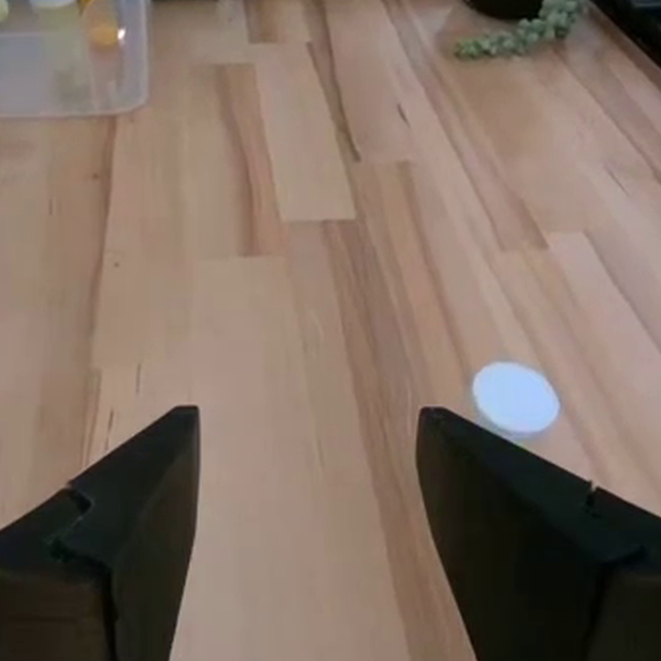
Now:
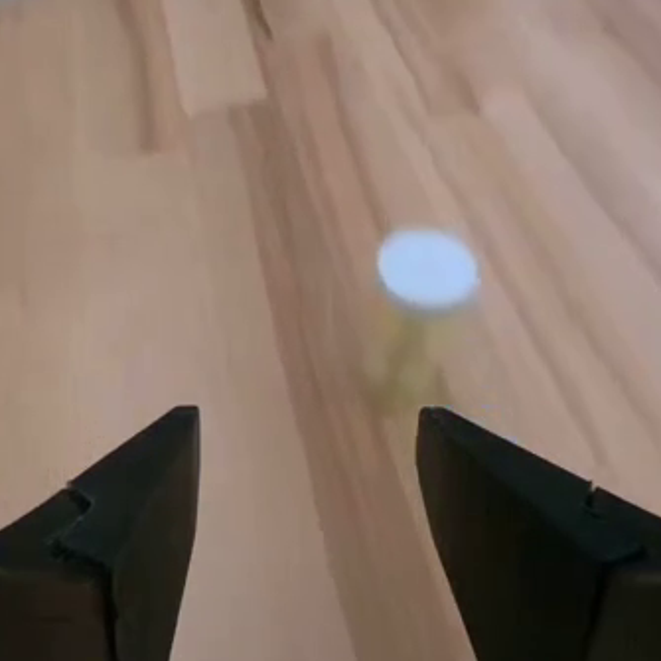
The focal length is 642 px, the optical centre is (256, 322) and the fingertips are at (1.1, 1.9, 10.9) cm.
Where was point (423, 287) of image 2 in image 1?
[511, 413]
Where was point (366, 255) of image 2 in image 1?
[442, 368]
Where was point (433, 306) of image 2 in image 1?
[520, 431]
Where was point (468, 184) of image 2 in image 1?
[533, 312]
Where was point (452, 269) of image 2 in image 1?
[536, 400]
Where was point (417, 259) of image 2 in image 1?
[505, 386]
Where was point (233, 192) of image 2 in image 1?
[325, 300]
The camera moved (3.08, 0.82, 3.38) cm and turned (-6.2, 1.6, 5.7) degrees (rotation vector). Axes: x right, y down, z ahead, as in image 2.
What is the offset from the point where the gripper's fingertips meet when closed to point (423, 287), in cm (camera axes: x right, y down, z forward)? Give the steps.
In image 1: (511, 413)
Lens distortion: small
With the camera's turn undone = (511, 413) rotated by (6.2, -1.6, -5.7) degrees = (493, 318)
Parallax in x = 493 - 423 = 70 px
Pixels from centre = 493 - 256 = 237 px
Depth = (focal length * move right - pixels from centre * move ahead) / parallax = (642 * 3.08 - 237 * 3.38) / 70 = (1977.36 - 801.06) / 70 = 1176.3 / 70 = 16.8 cm
Right of the camera = (x - centre x) * depth / focal length = (423 - 256) * 16.8 / 642 = 4.4 cm
Down from the camera = (y - centre y) * depth / focal length = (287 - 322) * 16.8 / 642 = -0.9 cm
Offset = (right, down, depth) - fingertips = (4.4, -0.9, 16.8) - (1.1, 1.9, 10.9) = (3.3, -2.8, 5.9) cm
Between the fingers? no
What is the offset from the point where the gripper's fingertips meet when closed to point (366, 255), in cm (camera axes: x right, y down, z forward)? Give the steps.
In image 1: (442, 368)
Lens distortion: small
With the camera's turn undone = (442, 368) rotated by (6.2, -1.6, -5.7) degrees = (423, 281)
Parallax in x = 423 - 366 = 57 px
Pixels from centre = 423 - 256 = 167 px
Depth = (focal length * move right - pixels from centre * move ahead) / parallax = (642 * 3.08 - 167 * 3.38) / 57 = (1977.36 - 564.46) / 57 = 1412.9 / 57 = 24.8 cm
Right of the camera = (x - centre x) * depth / focal length = (366 - 256) * 24.8 / 642 = 4.2 cm
Down from the camera = (y - centre y) * depth / focal length = (255 - 322) * 24.8 / 642 = -2.6 cm
Offset = (right, down, depth) - fingertips = (4.2, -2.6, 24.8) - (1.1, 1.9, 10.9) = (3.1, -4.5, 13.9) cm
Between the fingers? no
